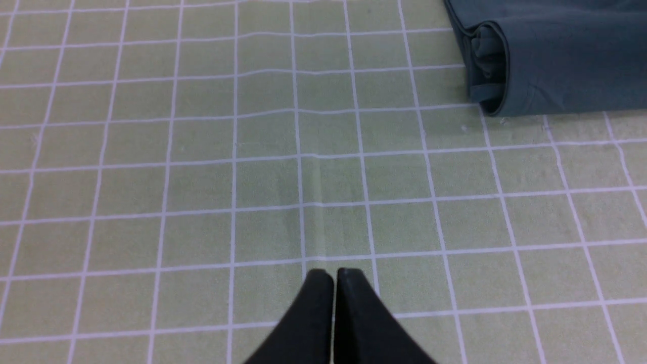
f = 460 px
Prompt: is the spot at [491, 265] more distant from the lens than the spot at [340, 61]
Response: no

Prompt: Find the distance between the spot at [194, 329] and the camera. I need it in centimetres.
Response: 28.0

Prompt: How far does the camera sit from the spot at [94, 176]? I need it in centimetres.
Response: 32.3

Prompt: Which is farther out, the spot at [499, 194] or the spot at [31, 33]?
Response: spot at [31, 33]

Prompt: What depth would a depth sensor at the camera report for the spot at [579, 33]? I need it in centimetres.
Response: 32.0

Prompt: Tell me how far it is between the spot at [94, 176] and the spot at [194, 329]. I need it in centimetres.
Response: 13.3

